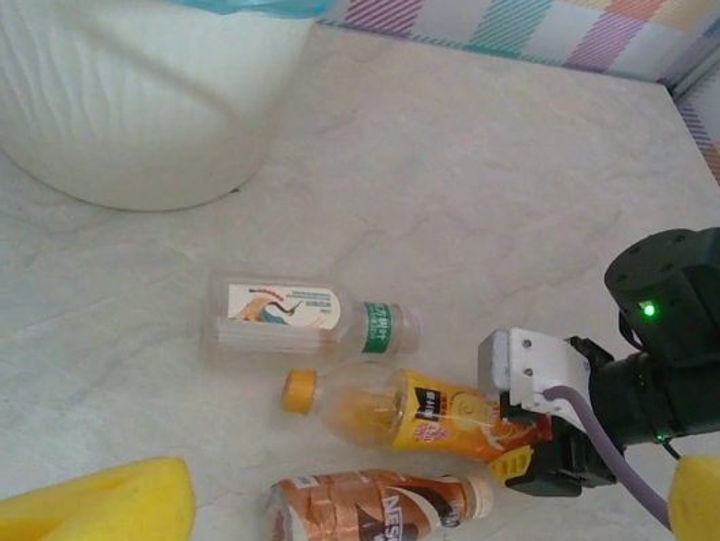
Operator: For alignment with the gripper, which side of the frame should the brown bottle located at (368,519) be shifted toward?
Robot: Right
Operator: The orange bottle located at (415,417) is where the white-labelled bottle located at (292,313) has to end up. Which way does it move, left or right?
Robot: Right
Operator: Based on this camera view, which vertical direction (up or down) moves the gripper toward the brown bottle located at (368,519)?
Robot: Down
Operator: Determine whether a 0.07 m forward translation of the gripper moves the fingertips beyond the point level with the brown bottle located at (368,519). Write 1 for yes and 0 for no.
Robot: 0
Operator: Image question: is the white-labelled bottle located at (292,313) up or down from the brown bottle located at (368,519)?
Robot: Up
